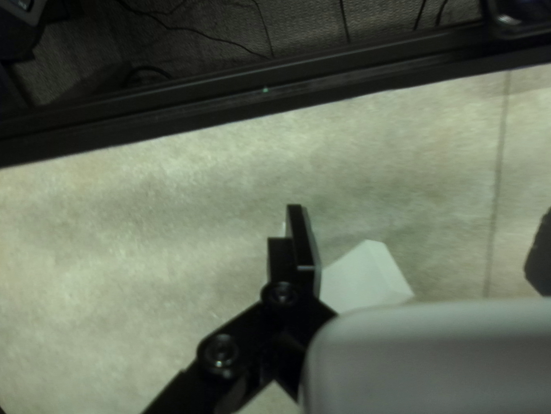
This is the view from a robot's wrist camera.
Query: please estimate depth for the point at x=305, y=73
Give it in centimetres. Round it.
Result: Approximately 17cm.
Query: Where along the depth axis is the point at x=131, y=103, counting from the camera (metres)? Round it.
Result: The depth is 0.17m.
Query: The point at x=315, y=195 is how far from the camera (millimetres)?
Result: Close to 200mm.
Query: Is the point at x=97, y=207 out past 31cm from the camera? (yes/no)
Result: no
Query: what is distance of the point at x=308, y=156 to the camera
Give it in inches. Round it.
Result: About 7in.
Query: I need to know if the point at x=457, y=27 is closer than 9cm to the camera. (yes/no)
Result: no
